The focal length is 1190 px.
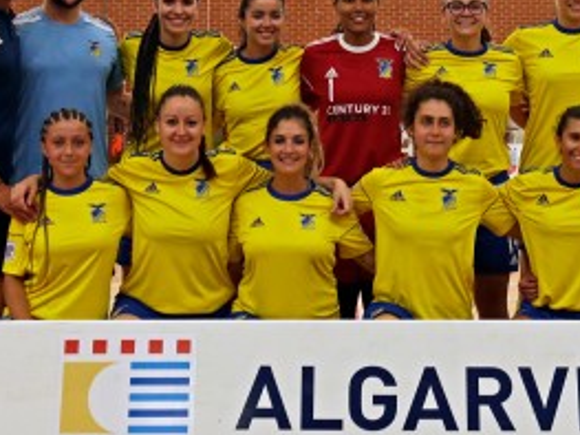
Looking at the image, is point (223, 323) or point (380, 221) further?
point (380, 221)

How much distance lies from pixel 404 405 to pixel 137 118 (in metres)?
1.86

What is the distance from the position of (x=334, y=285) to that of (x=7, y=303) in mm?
1149

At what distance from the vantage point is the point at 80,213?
4.32 m

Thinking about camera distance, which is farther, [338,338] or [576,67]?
[576,67]

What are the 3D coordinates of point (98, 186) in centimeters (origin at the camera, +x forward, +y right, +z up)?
(438, -69, 11)

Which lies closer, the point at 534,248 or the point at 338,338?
the point at 338,338

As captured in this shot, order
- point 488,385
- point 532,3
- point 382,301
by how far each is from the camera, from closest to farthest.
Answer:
point 488,385
point 382,301
point 532,3

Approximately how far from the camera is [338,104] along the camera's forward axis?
4859 millimetres

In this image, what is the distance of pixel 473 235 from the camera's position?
435cm

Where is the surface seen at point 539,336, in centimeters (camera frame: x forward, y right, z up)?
(356, 75, -36)

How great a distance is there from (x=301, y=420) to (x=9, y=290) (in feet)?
4.22

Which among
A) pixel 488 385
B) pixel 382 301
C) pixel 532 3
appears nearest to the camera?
pixel 488 385

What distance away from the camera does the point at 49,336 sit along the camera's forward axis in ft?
12.0

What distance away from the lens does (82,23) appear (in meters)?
4.72

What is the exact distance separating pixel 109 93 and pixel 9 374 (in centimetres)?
161

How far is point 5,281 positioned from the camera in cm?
430

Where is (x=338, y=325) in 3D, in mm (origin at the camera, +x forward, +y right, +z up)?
(3619, 148, -325)

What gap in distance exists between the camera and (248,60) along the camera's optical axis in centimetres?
488

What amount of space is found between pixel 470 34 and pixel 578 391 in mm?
1902

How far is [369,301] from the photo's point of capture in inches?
184

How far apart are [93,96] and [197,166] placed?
56 cm

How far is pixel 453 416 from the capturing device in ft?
11.6
